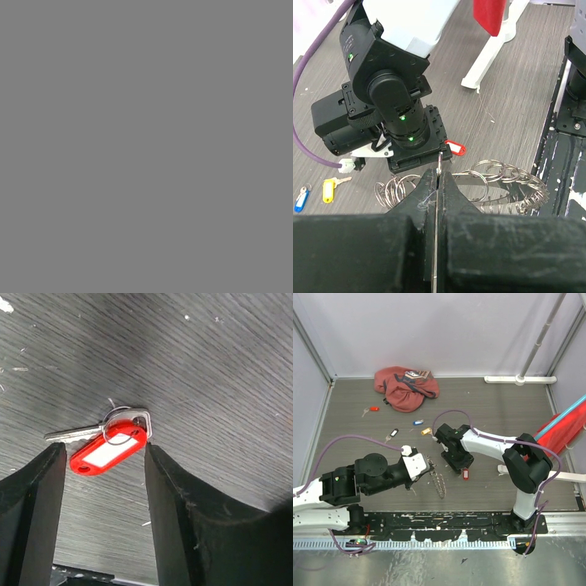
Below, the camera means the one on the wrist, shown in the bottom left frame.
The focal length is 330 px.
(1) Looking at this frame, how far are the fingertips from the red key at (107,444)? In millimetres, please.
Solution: About 13 millimetres.
